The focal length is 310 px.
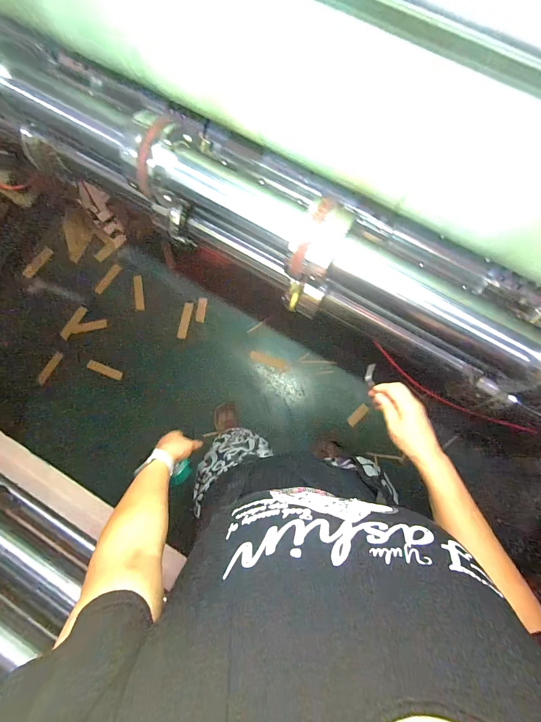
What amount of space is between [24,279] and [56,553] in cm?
128.1

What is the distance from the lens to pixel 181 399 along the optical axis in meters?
1.446

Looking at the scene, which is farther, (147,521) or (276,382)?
(276,382)

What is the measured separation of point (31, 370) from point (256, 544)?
148.6 centimetres

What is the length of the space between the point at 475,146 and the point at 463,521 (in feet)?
1.851

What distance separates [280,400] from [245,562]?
1.158m

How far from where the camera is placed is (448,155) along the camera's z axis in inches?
20.62

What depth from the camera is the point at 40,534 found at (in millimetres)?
681

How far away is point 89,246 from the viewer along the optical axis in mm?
1487

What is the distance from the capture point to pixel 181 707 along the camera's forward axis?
16.4 cm

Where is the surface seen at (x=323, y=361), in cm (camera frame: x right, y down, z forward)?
(25.1, 0.5, 144.5)

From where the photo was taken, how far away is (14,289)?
1.407 metres

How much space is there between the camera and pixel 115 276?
1459 mm

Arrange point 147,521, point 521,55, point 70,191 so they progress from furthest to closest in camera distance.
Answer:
point 70,191
point 147,521
point 521,55

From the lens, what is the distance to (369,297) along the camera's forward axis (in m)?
0.530

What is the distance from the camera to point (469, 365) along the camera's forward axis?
0.576 metres

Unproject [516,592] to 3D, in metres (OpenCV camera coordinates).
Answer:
(0.290, 0.272, 0.361)

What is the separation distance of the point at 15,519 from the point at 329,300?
0.823 metres

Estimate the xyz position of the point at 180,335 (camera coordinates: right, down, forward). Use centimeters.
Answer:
(-41.5, -11.8, 140.9)

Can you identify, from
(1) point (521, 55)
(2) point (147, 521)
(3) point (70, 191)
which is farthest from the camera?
(3) point (70, 191)

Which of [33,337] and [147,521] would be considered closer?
[147,521]

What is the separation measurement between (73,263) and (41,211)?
239 millimetres

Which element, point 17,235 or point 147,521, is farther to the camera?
point 17,235
